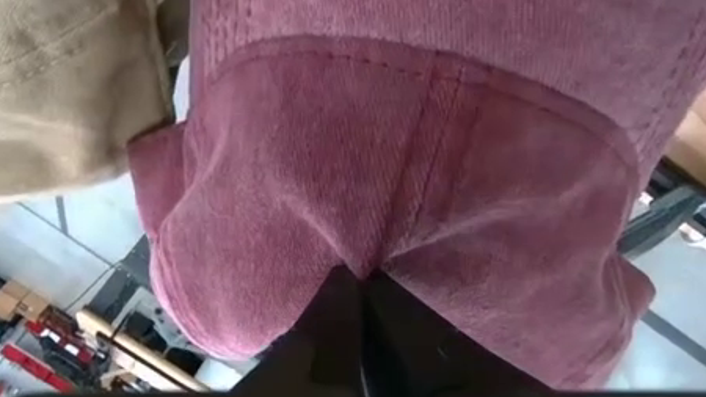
1. how far is point [217, 275] from point [366, 124] in real life
A: 29 mm
B: 17 mm
C: 10 mm
D: 51 mm
D
2. Quick one: how much further out is point [99, 178] than point [217, 275]?
A: 53 mm
B: 91 mm
A
3. Please tell me the depth of point [570, 79] as seen from the camera.
A: 62 mm
B: 181 mm
C: 36 mm
D: 106 mm
D
4. Is point [134, 283] out past 1000 mm from the camera?
A: No
B: Yes
B
